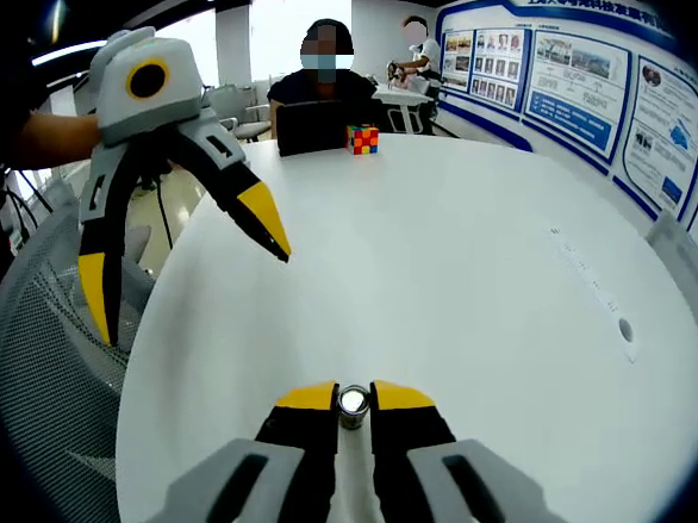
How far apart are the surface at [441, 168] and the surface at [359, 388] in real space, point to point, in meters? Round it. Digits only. 0.47
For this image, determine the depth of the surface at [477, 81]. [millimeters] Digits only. 2394
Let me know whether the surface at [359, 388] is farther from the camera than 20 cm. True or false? False.
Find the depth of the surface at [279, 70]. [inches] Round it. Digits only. 127
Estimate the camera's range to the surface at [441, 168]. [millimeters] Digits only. 463
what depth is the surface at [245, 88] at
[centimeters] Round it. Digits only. 326
